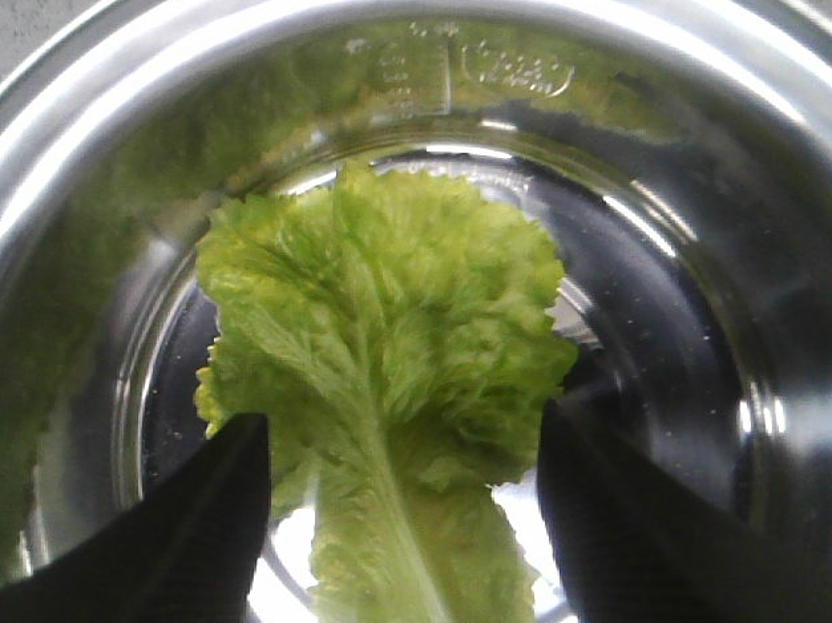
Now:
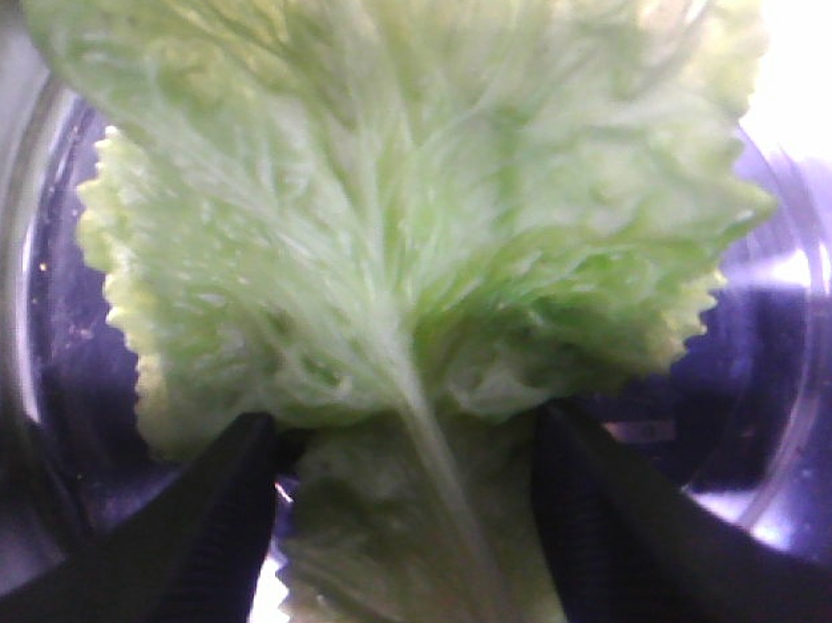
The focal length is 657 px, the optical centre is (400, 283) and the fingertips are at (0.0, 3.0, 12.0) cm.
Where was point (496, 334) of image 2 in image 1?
[440, 443]
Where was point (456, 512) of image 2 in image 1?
[407, 546]
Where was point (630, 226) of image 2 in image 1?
[501, 360]
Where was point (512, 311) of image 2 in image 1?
[449, 428]
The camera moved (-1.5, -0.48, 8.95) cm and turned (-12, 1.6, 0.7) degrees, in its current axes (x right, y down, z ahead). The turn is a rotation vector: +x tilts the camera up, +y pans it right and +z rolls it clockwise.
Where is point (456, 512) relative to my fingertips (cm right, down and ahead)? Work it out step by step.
In image 1: (407, 546)
Lens distortion: small
Corrected for the turn = (407, 546) rotated by (12, -1.6, -0.7) degrees = (391, 397)
Disparity in y = 397 − 512 = -115 px
Pixels from centre = 397 − 283 = 114 px
Depth = (focal length × move down − pixels from centre × move ahead) / disparity = (657 × (-0.48) − 114 × 8.95) / (-115) = (-315.36 − 1020.3) / (-115) = -1335.66 / (-115) = 11.6 cm
Right of the camera = (x − centre x) × depth / focal length = (456 − 400) × 11.6 / 657 = 1.0 cm
Down from the camera = (y − centre y) × depth / focal length = (512 − 283) × 11.6 / 657 = 4.0 cm
From the fingertips = (right, down, depth) − fingertips = (1.0, 4.0, 11.6) − (0.0, 3.0, 12.0) = (1.0, 1.0, -0.4) cm
Is that point where the fingertips would close? yes
